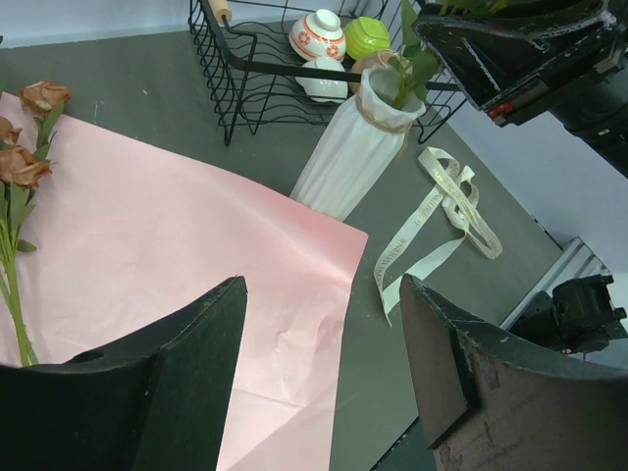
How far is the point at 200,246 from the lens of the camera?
0.476 m

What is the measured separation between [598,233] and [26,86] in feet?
3.244

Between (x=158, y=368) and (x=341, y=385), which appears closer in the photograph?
(x=158, y=368)

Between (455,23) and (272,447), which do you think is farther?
(272,447)

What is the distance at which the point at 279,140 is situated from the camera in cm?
61.2

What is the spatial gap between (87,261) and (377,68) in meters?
0.368

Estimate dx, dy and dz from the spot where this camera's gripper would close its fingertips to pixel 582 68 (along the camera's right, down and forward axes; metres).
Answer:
(0.158, -0.120, 0.079)

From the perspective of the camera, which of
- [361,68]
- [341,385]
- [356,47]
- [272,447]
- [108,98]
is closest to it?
[272,447]

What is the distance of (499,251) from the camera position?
0.662 meters

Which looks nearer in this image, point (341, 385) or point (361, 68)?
point (341, 385)

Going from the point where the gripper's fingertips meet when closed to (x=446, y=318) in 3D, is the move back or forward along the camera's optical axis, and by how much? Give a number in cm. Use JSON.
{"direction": "back", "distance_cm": 5.1}

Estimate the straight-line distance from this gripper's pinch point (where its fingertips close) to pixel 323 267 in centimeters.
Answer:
37.3

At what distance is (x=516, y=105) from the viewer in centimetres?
26.8

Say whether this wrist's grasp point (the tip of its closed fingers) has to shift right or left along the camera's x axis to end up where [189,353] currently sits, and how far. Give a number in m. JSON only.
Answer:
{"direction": "left", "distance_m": 0.031}

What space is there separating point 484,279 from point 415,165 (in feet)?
0.772

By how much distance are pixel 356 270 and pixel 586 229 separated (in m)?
0.546

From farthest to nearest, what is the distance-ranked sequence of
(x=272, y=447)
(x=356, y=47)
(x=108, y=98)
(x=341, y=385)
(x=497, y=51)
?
(x=356, y=47) > (x=108, y=98) > (x=341, y=385) > (x=272, y=447) > (x=497, y=51)

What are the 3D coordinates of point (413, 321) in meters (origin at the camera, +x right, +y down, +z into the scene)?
(0.031, 0.028, 0.125)

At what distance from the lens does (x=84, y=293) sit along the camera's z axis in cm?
40.2

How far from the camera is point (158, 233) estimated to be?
0.465 metres

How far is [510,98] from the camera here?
0.868ft

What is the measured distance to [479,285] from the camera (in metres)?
0.619

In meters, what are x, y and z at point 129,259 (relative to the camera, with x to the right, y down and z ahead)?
(-0.218, 0.027, 0.437)

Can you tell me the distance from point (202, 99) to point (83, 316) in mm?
365

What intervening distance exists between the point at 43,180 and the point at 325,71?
1.195 feet

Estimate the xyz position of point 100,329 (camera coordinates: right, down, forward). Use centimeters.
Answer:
(-22.5, 9.6, 39.2)

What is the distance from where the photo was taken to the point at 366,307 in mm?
523
